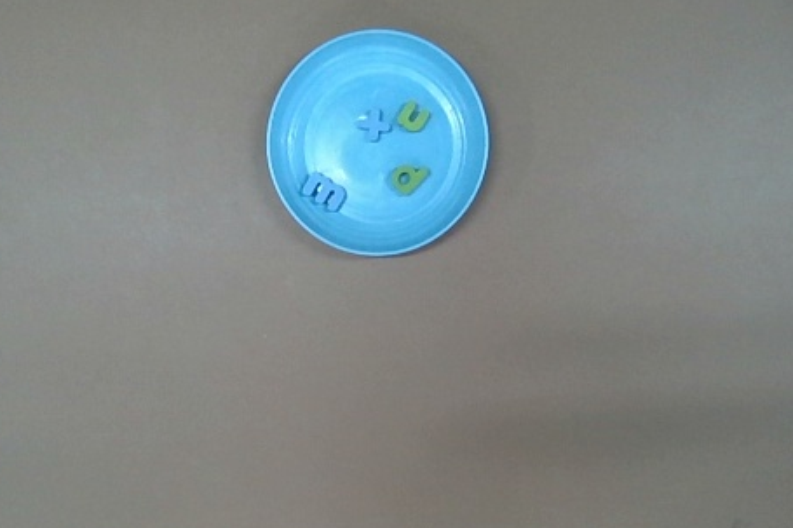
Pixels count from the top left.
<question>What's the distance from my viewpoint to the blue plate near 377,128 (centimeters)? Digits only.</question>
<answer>62.2</answer>
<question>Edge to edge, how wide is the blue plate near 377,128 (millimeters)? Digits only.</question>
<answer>198</answer>
